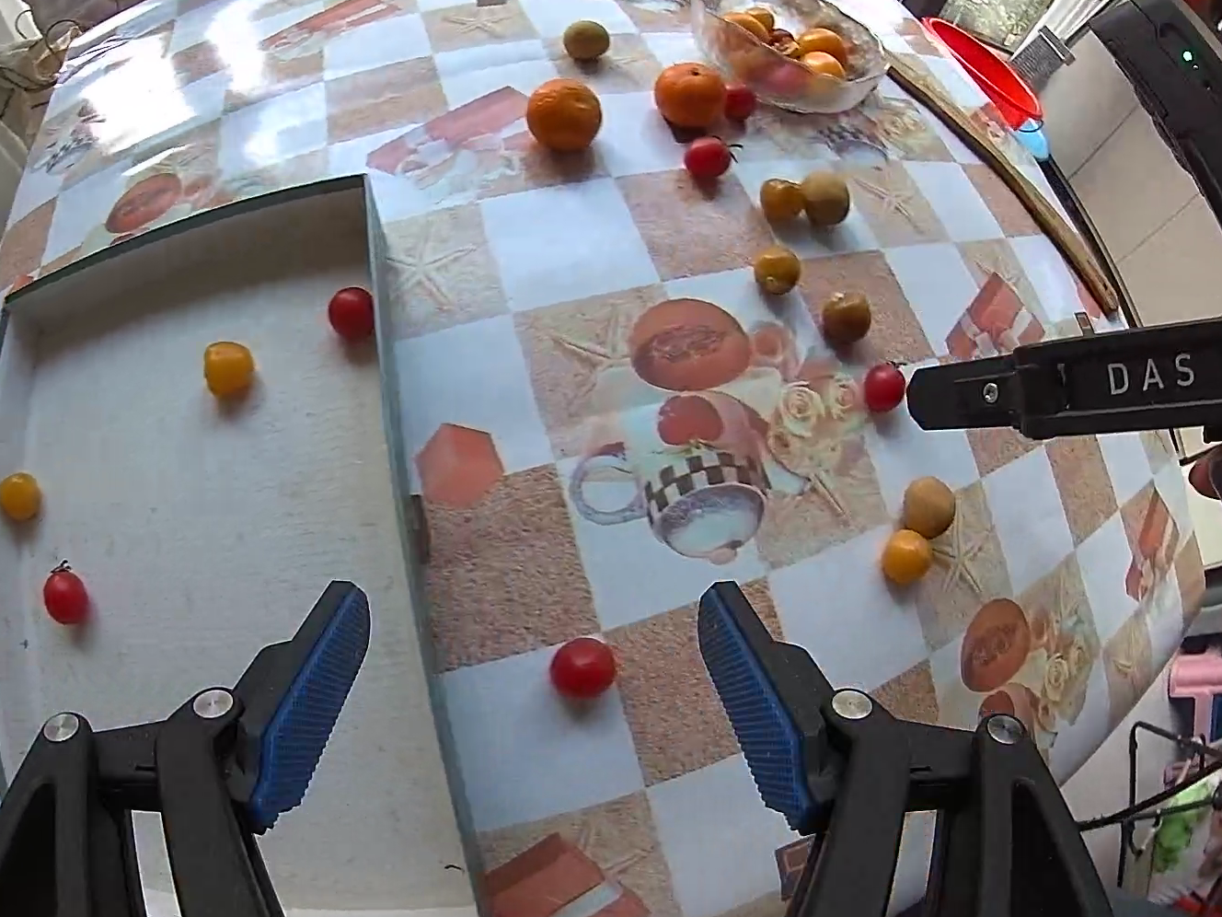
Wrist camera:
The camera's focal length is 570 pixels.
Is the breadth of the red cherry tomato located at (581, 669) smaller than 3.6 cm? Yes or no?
yes
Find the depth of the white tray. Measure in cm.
Around 19.0 cm.
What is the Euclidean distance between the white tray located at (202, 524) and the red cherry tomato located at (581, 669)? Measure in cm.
Around 14.9 cm.
